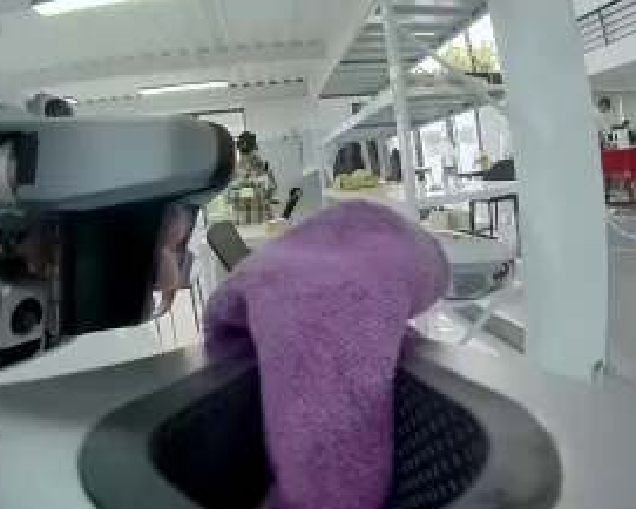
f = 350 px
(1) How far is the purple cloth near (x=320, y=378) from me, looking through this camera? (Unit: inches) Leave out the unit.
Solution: 3.4
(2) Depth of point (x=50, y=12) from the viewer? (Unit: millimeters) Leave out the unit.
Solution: 1758
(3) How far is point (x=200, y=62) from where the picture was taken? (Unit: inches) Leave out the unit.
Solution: 151.5
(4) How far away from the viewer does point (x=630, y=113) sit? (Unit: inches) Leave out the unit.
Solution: 201.7
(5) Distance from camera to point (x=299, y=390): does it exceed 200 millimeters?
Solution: no
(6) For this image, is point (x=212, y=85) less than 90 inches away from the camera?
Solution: no
